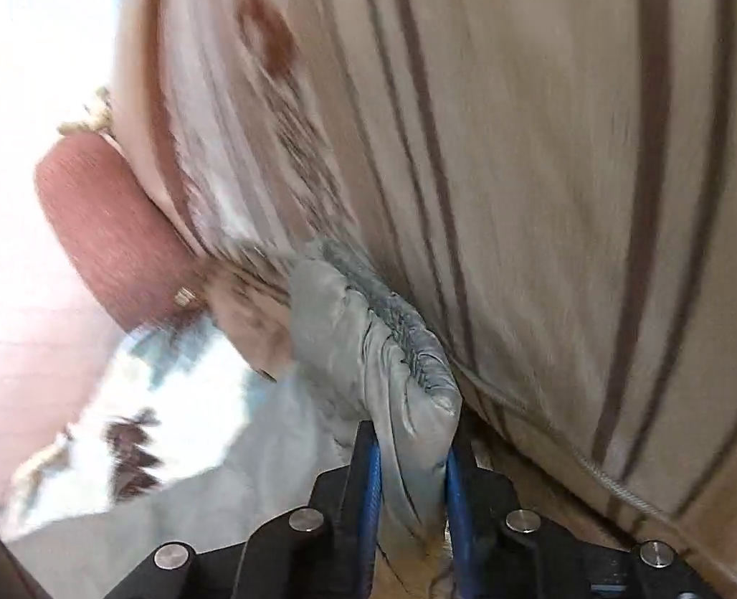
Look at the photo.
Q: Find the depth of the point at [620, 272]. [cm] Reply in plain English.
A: Its depth is about 8.5 centimeters.
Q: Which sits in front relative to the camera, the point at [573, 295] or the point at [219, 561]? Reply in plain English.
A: The point at [219, 561], it seems.
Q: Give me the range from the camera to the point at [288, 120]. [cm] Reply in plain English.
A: Looks like 18.5 centimeters.
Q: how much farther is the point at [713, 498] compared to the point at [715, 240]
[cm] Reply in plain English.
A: I'd say 2.7 centimeters.
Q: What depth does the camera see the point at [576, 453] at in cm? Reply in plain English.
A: It's roughly 14.0 centimeters from the lens.
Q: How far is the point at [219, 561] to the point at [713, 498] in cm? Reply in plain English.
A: About 12.8 centimeters.
